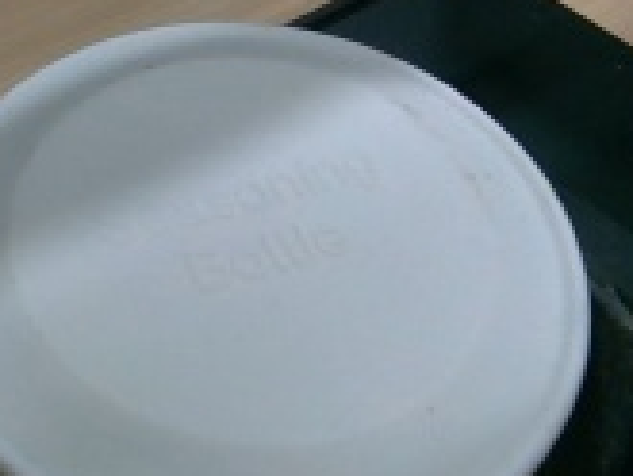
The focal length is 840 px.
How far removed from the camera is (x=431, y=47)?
39.6cm

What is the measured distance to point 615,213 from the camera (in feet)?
1.138

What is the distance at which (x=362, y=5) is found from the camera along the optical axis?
1.339 ft

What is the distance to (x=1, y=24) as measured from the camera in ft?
1.286

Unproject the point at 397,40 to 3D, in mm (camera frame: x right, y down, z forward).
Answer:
(35, -91, 396)

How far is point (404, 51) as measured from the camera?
0.392 meters

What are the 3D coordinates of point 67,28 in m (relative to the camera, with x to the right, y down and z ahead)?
(-0.123, -0.104, 0.396)

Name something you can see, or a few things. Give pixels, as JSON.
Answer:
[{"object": "wide white lid", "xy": [251, 320]}]

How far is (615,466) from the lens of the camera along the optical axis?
0.083 m

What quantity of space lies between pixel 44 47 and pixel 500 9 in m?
0.220

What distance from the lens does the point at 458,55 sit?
39.5 centimetres

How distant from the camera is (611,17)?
44.6 cm
